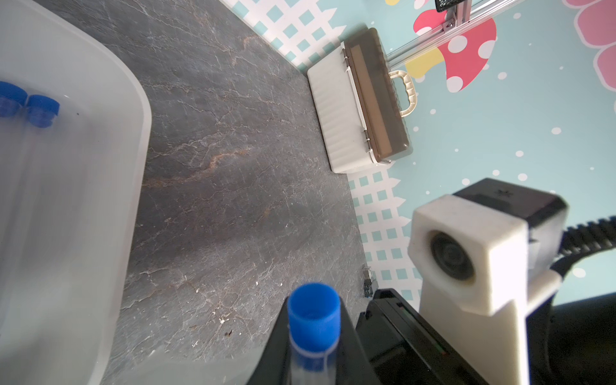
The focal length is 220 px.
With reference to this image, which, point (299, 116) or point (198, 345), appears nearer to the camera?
point (198, 345)

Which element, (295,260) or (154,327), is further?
(295,260)

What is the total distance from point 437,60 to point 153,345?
85.7cm

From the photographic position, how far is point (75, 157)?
176 millimetres

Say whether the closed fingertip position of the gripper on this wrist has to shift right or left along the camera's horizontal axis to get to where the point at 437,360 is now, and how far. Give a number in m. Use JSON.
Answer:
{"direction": "right", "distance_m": 0.060}

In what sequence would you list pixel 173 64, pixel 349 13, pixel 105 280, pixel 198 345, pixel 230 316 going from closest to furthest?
pixel 105 280 → pixel 198 345 → pixel 230 316 → pixel 173 64 → pixel 349 13

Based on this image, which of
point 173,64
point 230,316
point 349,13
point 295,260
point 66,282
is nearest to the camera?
point 66,282

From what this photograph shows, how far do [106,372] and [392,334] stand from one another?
0.706 feet

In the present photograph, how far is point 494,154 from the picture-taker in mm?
577

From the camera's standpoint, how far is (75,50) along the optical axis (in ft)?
0.49

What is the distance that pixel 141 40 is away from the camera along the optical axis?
0.831 feet

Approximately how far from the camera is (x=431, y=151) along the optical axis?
2.138ft

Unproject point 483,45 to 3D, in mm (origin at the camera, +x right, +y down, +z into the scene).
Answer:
(482, -369, 598)

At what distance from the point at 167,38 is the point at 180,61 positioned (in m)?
0.03

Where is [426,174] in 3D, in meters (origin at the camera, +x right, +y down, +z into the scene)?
(0.354, -0.037, 0.657)

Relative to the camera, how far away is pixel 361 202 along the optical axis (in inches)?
29.68

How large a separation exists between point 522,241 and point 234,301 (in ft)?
0.93

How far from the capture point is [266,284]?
12.67 inches

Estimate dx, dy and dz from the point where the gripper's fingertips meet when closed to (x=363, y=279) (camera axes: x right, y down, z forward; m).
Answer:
(0.159, 0.208, 0.544)

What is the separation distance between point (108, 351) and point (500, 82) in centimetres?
84.9

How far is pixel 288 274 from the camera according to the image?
36.6 centimetres

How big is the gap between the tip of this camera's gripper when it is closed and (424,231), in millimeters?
58

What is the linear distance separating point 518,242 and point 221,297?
0.28 metres

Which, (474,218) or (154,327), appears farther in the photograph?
(154,327)

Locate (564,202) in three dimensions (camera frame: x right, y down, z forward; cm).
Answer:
(9.1, 0.5, 7.7)

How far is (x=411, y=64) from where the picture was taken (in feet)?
2.27

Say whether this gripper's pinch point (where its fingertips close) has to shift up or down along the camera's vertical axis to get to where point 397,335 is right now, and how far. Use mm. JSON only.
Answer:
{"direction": "down", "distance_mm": 23}
